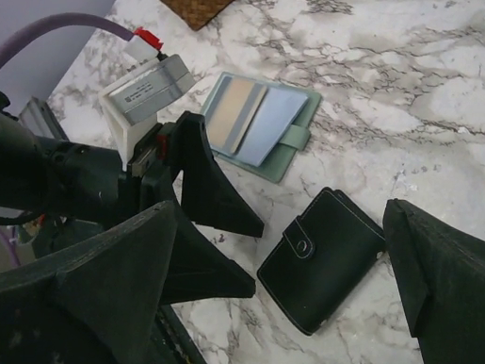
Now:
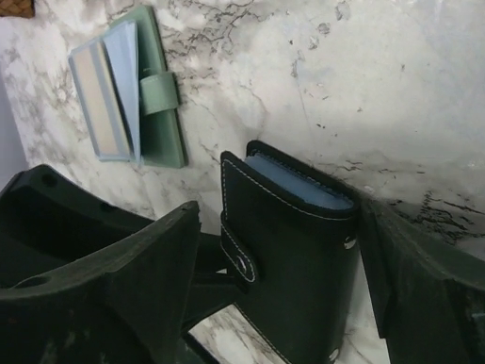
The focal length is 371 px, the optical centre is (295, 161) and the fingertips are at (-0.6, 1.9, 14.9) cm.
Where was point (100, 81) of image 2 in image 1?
[246, 104]
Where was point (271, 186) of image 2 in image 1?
[355, 209]
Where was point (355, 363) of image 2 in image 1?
[331, 340]
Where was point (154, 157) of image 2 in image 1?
[260, 166]
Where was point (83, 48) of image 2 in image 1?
[248, 80]
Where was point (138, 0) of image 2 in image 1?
[312, 87]
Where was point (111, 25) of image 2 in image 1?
[282, 85]
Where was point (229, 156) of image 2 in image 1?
[330, 190]
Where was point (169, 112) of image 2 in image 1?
[293, 149]
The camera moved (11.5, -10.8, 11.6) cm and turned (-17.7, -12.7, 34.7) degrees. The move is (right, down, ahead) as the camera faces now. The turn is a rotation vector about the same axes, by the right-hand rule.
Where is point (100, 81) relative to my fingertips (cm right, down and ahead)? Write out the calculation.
In image 1: (246, 104)
Lens distortion: small
Corrected for the turn = (246, 104) rotated by (17.7, 12.7, -34.7) degrees = (262, 3)
Shift in x = 262 - 100 = 162 px
Pixels from centre = 262 - 295 = -33 px
Depth = (focal length · move right - pixels from centre · move ahead) / shift = (371 · 11.5 - (-33) · 11.6) / 162 = (4266.5 - (-382.8)) / 162 = 4649.3 / 162 = 28.7 cm
Right of the camera ≈ -15.3 cm
Down from the camera ≈ -6.2 cm
From the fingertips = (right, down, depth) - fingertips = (-15.3, -6.2, 28.7) - (-0.6, 1.9, 14.9) = (-14.7, -8.1, 13.8) cm
Between the fingers? no
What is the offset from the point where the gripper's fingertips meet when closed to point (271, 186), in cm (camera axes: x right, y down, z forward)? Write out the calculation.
In image 1: (355, 209)
Lens distortion: small
Corrected for the turn = (355, 209) rotated by (17.7, 12.7, -34.7) degrees = (425, 26)
Shift in y = 26 - 186 = -160 px
Pixels from centre = 26 - 161 = -135 px
Depth = (focal length · move down - pixels from centre · move ahead) / shift = (371 · (-10.8) - (-135) · 11.6) / (-160) = (-4006.8 - (-1566)) / (-160) = -2440.8 / (-160) = 15.3 cm
Right of the camera = (x - centre x) · depth / focal length = (271 - 295) · 15.3 / 371 = -1.0 cm
Down from the camera = (y - centre y) · depth / focal length = (186 - 161) · 15.3 / 371 = 1.0 cm
From the fingertips = (right, down, depth) - fingertips = (-1.0, 1.0, 15.3) - (-0.6, 1.9, 14.9) = (-0.4, -0.9, 0.4) cm
Between the fingers? maybe
